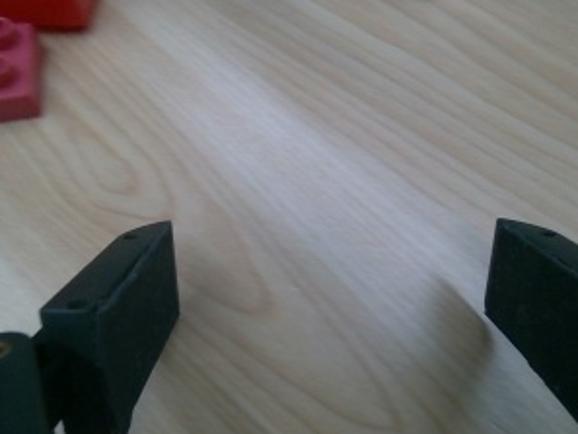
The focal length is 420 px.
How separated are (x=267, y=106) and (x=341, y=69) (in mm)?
30

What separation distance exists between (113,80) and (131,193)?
4.4 cm

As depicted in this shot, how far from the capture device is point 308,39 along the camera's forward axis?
14.9 cm

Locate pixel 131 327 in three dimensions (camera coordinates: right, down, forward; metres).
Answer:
(-0.025, 0.018, 0.068)

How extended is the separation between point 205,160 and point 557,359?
0.317 ft

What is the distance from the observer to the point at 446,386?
0.097 metres

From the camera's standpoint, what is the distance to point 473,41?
15.3 centimetres

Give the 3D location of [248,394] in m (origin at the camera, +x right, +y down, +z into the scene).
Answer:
(-0.009, 0.040, 0.095)

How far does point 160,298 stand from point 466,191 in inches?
3.54

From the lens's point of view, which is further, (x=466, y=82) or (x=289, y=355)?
(x=466, y=82)

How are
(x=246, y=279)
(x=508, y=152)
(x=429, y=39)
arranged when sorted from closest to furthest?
(x=246, y=279)
(x=508, y=152)
(x=429, y=39)

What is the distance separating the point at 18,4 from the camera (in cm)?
13.5

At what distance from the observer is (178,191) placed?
11.9 centimetres

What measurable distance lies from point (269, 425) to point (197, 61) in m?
0.113

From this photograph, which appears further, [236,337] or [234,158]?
[234,158]

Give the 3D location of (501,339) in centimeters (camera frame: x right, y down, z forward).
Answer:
(5.2, 3.0, 10.3)

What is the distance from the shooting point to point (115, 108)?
0.432ft

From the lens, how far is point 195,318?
102 millimetres

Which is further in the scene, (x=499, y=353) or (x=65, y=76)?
(x=65, y=76)

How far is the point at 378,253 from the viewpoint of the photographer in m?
0.112

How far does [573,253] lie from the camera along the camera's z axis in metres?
0.071

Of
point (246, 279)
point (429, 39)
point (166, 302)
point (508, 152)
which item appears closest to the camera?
point (166, 302)

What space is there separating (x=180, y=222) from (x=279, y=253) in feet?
0.092
